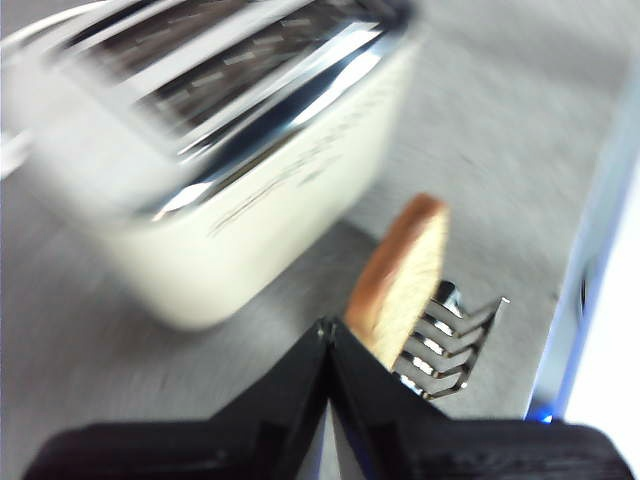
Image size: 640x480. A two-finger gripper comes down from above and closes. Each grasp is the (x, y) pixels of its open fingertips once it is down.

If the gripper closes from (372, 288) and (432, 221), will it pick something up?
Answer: No

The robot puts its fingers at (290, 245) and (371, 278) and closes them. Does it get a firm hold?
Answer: No

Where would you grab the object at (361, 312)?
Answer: [[351, 256], [433, 293]]

